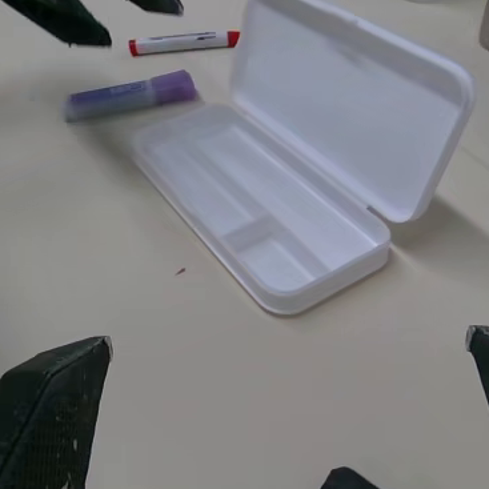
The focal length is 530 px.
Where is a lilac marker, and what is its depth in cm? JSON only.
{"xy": [172, 87], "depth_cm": 43.4}
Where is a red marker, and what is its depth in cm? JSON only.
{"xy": [211, 39], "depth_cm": 50.2}
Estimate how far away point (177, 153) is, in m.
0.386
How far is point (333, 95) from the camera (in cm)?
32.4
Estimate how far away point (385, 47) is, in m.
0.283
